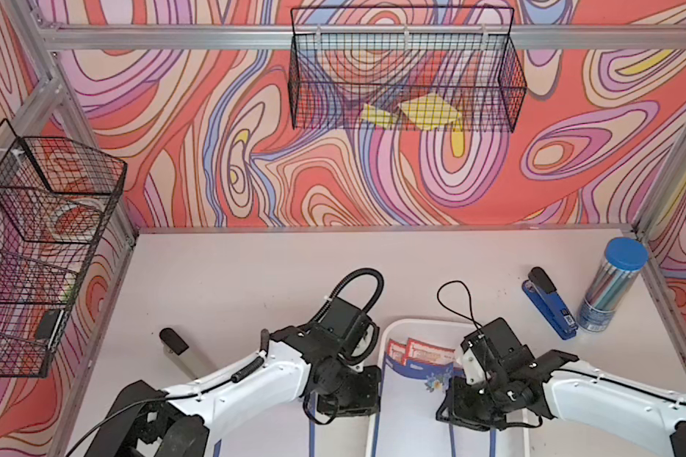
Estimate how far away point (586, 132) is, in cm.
109.4
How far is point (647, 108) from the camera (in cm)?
105.2
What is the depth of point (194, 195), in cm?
119.6
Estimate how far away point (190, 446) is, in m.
0.454
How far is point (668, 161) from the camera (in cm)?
112.7
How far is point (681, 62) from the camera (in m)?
0.978
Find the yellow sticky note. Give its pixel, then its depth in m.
(427, 111), 0.926 m
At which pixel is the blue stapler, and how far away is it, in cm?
(557, 310), 104.7 cm
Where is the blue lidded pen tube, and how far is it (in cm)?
(624, 256), 92.6 cm
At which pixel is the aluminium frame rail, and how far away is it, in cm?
(53, 36), 89.0 cm
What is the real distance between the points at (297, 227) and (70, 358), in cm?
54.4
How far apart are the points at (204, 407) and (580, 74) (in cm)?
89.5
